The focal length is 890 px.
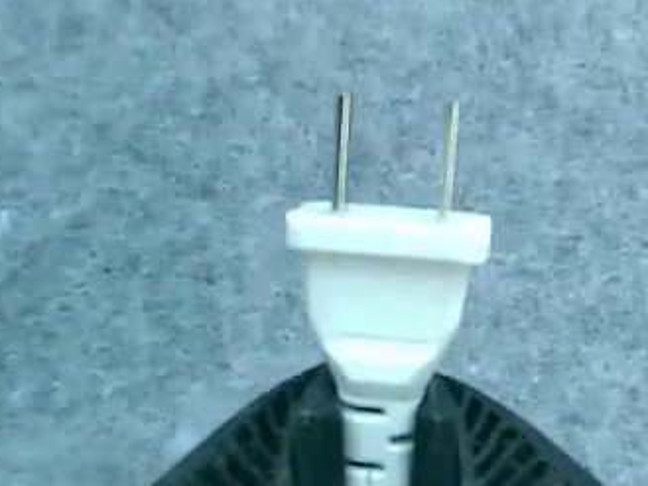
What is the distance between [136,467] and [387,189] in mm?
72

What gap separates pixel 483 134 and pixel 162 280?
72 millimetres

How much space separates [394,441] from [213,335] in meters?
0.070

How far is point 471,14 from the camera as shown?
0.189 meters

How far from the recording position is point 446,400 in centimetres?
11.5

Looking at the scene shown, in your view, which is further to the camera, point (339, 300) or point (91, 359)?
point (91, 359)

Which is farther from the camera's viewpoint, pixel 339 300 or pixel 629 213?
pixel 629 213

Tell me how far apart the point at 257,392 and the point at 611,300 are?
77 millimetres

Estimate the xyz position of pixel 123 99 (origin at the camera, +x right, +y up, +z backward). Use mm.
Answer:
(-39, 28, -180)

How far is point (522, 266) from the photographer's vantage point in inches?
7.30

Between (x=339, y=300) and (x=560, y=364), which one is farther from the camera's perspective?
(x=560, y=364)

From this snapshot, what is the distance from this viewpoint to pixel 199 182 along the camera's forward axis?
0.180 m

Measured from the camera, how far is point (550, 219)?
0.613 feet

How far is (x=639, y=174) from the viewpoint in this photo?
7.44 inches

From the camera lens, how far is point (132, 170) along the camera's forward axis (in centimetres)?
17.9

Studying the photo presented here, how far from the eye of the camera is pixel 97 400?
17.6cm

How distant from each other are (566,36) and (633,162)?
32mm

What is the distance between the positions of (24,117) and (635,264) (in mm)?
127

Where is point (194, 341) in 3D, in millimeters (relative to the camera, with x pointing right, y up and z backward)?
(-25, -19, -178)

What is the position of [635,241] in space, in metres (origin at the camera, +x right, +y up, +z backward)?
(0.068, 0.000, -0.188)

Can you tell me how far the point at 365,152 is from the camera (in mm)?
184
